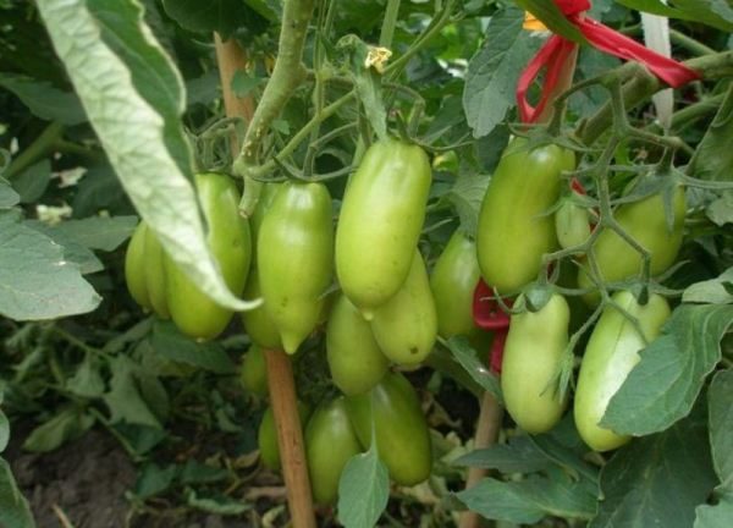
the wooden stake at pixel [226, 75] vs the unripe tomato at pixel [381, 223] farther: The wooden stake.
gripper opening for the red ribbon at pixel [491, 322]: 2 cm.
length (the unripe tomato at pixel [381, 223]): 9 cm.
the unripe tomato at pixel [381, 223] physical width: 4 cm.
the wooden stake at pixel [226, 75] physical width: 2 cm.
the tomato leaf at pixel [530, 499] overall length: 8 cm.
